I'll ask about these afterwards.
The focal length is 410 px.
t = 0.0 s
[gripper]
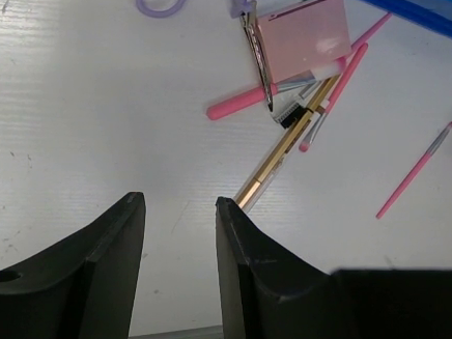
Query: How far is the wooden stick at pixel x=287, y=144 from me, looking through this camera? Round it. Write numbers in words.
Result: thirty-five centimetres
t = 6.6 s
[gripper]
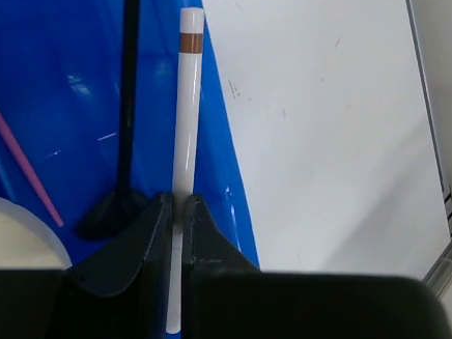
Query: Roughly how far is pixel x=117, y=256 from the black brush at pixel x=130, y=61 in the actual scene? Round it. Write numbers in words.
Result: twelve centimetres
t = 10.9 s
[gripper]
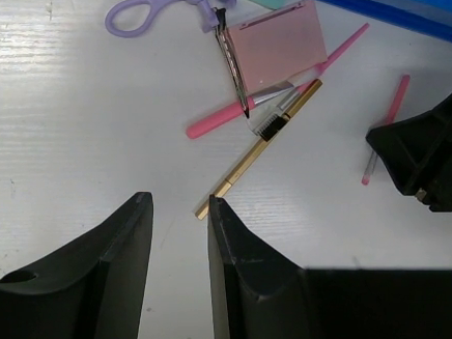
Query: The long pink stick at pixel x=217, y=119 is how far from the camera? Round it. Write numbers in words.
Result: thirty-two centimetres
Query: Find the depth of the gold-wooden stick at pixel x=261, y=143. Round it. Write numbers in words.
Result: thirty-four centimetres
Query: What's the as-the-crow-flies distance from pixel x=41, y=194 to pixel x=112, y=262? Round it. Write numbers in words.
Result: twenty-four centimetres
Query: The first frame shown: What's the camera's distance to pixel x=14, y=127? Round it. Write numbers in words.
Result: twenty-seven centimetres
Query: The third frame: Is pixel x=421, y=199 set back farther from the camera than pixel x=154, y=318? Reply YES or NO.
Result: NO
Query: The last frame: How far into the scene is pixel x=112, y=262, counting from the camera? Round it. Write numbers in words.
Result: eight centimetres
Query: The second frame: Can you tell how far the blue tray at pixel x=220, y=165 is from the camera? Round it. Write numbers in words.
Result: eighteen centimetres
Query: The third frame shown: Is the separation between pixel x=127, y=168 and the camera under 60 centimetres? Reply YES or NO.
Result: YES
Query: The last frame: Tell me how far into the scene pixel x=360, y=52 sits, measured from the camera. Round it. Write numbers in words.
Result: thirty-five centimetres
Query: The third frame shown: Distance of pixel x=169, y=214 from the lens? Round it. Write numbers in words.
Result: thirty-three centimetres
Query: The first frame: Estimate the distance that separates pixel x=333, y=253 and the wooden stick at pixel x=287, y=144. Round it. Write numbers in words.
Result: thirteen centimetres
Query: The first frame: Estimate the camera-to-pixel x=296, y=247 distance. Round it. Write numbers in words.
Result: forty centimetres
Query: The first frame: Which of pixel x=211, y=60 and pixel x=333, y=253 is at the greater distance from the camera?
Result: pixel x=333, y=253
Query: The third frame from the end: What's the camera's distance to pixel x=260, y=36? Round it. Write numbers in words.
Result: thirty-one centimetres
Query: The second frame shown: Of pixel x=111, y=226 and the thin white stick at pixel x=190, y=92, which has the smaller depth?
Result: the thin white stick at pixel x=190, y=92
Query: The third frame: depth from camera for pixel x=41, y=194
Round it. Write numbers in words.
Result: thirty centimetres
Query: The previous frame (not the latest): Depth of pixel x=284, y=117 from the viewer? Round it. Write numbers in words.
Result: thirty-two centimetres
